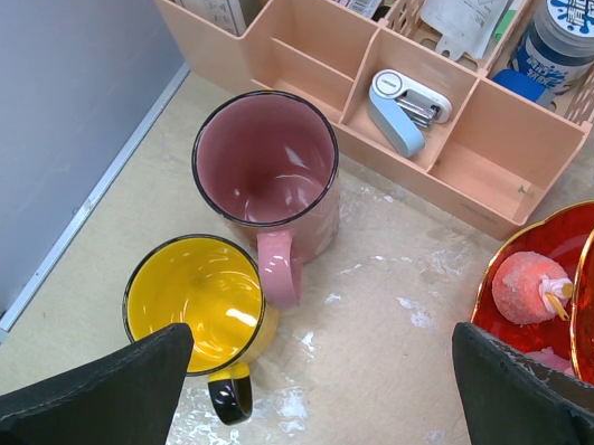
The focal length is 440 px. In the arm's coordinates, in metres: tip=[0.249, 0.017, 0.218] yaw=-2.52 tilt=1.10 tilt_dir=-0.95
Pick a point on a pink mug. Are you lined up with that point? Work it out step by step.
Pink mug: at (265, 152)
Spot straight below the gripper: (330, 359)
Error right in the image ≈ -0.048 m
Error up in the image ≈ 0.145 m
Image right, in the arm's axes = (cos(yaw), sin(yaw)) = (cos(-2.52), sin(-2.52)) = (-0.813, -0.582)
Image up, in the arm's axes = (-sin(yaw), cos(yaw)) = (0.582, -0.813)
Move = error right × image right + error up × image up = -0.048 × (-0.813, -0.582) + 0.145 × (0.582, -0.813) = (0.123, -0.090) m
Goal = tip + move = (0.249, 0.017) + (0.123, -0.090) = (0.372, -0.073) m
Distance to move = √(0.123² + (-0.090)²) = 0.152 m
Lined up (within 0.02 m)? 0.152 ≥ 0.02, so no
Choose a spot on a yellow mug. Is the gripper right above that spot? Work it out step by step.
Yellow mug: at (198, 281)
Spot straight below the gripper: (330, 359)
Error right in the image ≈ -0.103 m
Error up in the image ≈ 0.058 m
Image right, in the arm's axes = (cos(yaw), sin(yaw)) = (cos(-2.52), sin(-2.52)) = (-0.813, -0.582)
Image up, in the arm's axes = (-sin(yaw), cos(yaw)) = (0.582, -0.813)
Move = error right × image right + error up × image up = -0.103 × (-0.813, -0.582) + 0.058 × (0.582, -0.813) = (0.117, 0.013) m
Goal = tip + move = (0.249, 0.017) + (0.117, 0.013) = (0.366, 0.030) m
Distance to move = √(0.117² + 0.013²) = 0.118 m
Lined up (within 0.02 m)? 0.118 ≥ 0.02, so no
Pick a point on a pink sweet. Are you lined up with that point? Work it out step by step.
Pink sweet: at (519, 275)
Spot straight below the gripper: (330, 359)
Error right in the image ≈ 0.134 m
Error up in the image ≈ 0.055 m
Image right, in the arm's axes = (cos(yaw), sin(yaw)) = (cos(-2.52), sin(-2.52)) = (-0.813, -0.582)
Image up, in the arm's axes = (-sin(yaw), cos(yaw)) = (0.582, -0.813)
Move = error right × image right + error up × image up = 0.134 × (-0.813, -0.582) + 0.055 × (0.582, -0.813) = (-0.077, -0.123) m
Goal = tip + move = (0.249, 0.017) + (-0.077, -0.123) = (0.172, -0.106) m
Distance to move = √((-0.077)² + (-0.123)²) = 0.145 m
Lined up (within 0.02 m)? 0.145 ≥ 0.02, so no
